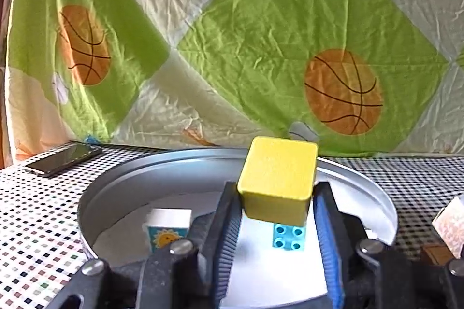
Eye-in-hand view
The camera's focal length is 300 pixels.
Holding the camera still, in which sideways direction must the black phone be moved to be centred in the image? Right
With an aperture of 0.57 in, is the gripper too narrow for the yellow block near (275, 181)? (Y/N) Y
To put the black phone where the yellow block near (275, 181) is, should it go right or left in the photo? Right
If the gripper picked up the black phone, would it bring it closer to the camera or farther from the camera to place it at the yellow block near (275, 181)? Closer
